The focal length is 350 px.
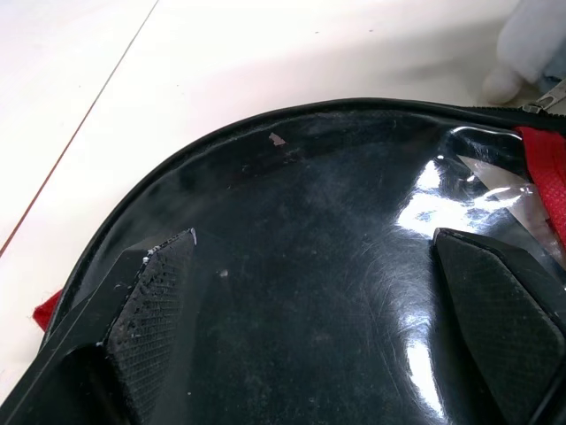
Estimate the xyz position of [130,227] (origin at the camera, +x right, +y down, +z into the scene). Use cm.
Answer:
(-5.1, 0.5, 11.8)

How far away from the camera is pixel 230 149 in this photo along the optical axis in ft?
0.430

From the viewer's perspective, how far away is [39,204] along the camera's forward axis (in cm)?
15.6

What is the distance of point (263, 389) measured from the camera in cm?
9.0

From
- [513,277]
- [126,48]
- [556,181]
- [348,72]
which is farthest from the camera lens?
[126,48]

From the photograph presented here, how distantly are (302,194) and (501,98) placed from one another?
0.092 meters

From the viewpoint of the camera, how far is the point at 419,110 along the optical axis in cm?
12.3

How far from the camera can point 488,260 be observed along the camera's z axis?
0.076m

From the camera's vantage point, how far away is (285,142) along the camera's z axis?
13.1 cm

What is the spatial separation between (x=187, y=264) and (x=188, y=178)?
0.126 ft

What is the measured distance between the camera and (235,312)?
10.2cm

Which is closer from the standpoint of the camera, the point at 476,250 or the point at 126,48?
the point at 476,250

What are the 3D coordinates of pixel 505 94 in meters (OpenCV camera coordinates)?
(0.090, -0.048, 0.138)

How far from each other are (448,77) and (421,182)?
6.4 centimetres

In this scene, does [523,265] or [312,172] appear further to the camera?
[312,172]

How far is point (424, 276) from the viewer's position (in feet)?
0.330

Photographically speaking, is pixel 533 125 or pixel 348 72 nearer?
pixel 533 125

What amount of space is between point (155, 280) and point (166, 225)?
50mm

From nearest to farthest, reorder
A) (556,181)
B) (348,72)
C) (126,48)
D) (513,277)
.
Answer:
(513,277), (556,181), (348,72), (126,48)

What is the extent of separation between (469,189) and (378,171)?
0.030 m

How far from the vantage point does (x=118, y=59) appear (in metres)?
0.218

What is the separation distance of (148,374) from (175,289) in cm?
2.4

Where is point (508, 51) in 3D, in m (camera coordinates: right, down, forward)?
(0.095, -0.068, 0.143)
